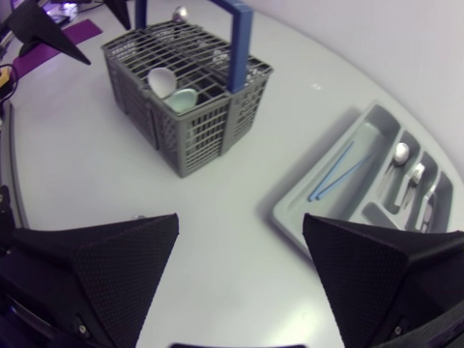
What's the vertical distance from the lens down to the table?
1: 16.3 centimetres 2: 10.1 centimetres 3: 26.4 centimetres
3: 26.4 centimetres
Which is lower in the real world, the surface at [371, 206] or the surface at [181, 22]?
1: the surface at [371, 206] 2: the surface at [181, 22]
1: the surface at [371, 206]
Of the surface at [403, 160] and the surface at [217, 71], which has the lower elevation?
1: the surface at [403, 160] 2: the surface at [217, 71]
1: the surface at [403, 160]
